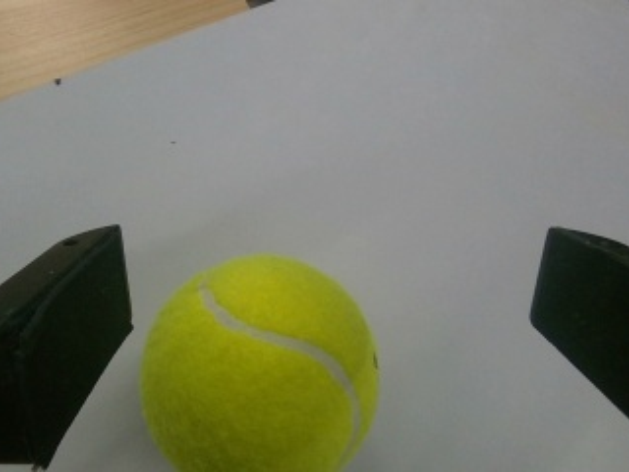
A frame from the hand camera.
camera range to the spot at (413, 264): 0.194m
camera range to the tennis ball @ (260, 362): 0.094m
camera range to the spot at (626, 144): 0.270m
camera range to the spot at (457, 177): 0.222m
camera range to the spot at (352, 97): 0.223m
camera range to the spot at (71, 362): 0.070m
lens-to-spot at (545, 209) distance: 0.231m
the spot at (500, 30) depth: 0.280m
